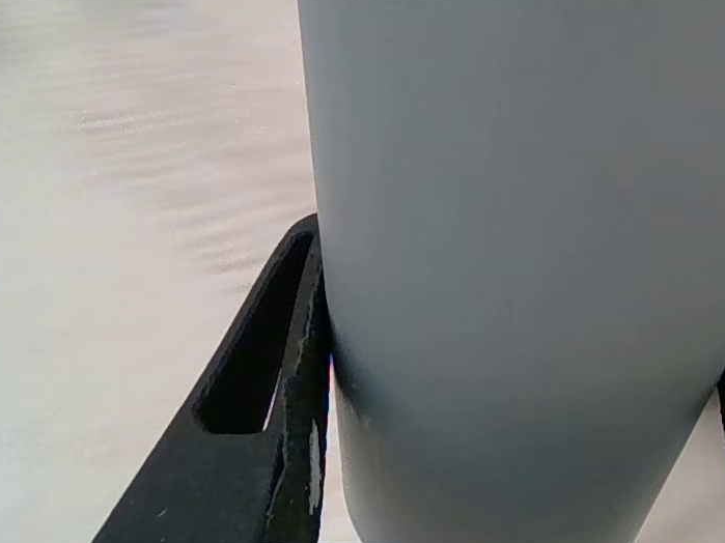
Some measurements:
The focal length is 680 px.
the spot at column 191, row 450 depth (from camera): 8cm
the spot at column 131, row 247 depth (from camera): 39cm
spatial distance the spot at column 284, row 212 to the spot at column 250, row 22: 32cm
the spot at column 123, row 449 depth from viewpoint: 28cm
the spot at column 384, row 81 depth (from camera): 7cm
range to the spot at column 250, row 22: 65cm
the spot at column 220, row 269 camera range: 37cm
